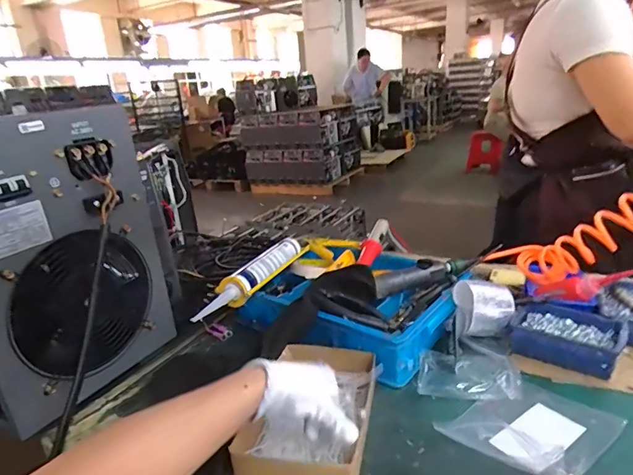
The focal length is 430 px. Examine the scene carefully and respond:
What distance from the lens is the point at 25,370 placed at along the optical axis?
54.3 centimetres

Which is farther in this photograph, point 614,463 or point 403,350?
point 403,350

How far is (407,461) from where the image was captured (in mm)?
508

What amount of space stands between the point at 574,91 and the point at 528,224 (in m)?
0.325

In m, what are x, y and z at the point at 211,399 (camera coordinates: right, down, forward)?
(-0.095, 0.147, 0.395)

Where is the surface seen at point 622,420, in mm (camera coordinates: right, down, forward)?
(378, 226, 536)

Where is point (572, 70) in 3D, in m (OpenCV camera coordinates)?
(0.548, -0.358, 0.929)

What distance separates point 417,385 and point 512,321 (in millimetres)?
206

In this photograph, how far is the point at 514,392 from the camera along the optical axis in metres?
0.586

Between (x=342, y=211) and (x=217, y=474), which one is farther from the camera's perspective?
(x=342, y=211)

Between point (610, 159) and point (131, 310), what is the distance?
40.64 inches

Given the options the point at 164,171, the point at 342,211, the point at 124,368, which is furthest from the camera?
the point at 342,211

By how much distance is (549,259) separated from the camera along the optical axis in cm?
78.2

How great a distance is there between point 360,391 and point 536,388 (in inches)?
9.50

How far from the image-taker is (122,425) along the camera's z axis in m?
0.355

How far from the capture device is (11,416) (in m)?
0.542

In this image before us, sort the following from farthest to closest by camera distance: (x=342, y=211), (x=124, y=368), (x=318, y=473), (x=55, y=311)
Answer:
(x=342, y=211) > (x=124, y=368) > (x=55, y=311) > (x=318, y=473)

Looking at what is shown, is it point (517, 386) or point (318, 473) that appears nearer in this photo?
point (318, 473)

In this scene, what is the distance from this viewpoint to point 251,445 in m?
0.517

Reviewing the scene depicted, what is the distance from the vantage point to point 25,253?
20.97 inches

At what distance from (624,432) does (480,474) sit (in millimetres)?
190

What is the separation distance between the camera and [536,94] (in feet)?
3.323

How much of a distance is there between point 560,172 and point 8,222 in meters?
1.072
